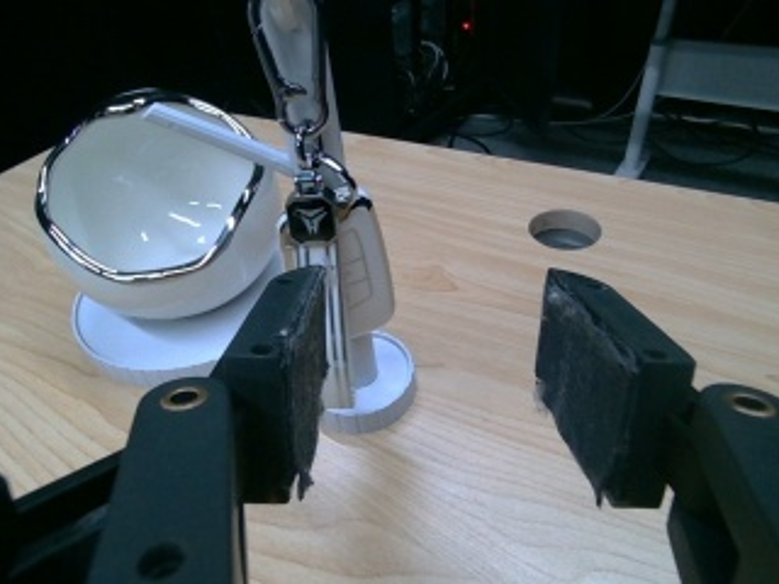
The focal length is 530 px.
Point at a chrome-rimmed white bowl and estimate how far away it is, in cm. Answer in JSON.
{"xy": [157, 205], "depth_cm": 34.8}
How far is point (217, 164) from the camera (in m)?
0.340
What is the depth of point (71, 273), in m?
0.281
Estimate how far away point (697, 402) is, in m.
0.070
